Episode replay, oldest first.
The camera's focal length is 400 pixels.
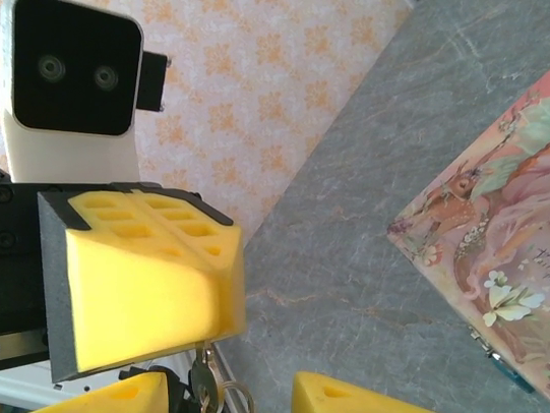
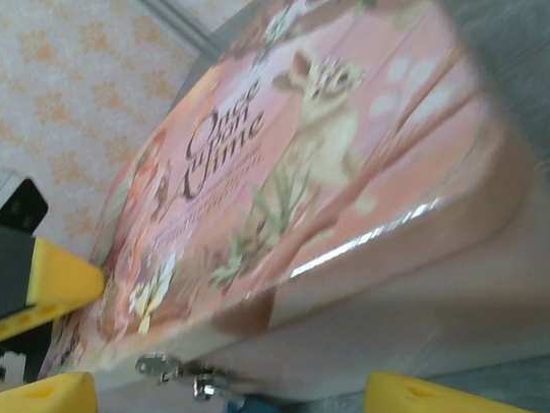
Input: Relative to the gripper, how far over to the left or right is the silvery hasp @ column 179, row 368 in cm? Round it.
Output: 2 centimeters to the left
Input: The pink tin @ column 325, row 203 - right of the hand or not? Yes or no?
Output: yes
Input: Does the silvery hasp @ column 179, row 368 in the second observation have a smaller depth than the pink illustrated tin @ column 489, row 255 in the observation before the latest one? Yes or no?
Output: yes
